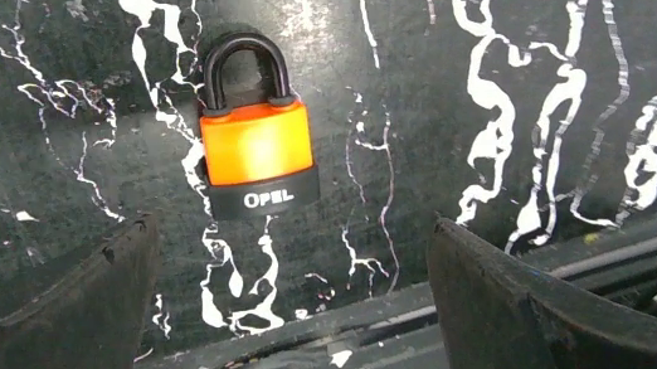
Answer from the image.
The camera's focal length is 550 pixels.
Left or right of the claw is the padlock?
Relative to the gripper, the padlock is on the left.
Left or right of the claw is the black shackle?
Relative to the gripper, the black shackle is on the left.
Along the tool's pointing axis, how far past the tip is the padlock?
The fingertips would draw even with the padlock after a forward move of 5.9 centimeters.
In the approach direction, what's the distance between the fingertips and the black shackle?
Moving straight along its axis, the tool tip reaches the level of the black shackle after 8.6 centimeters.
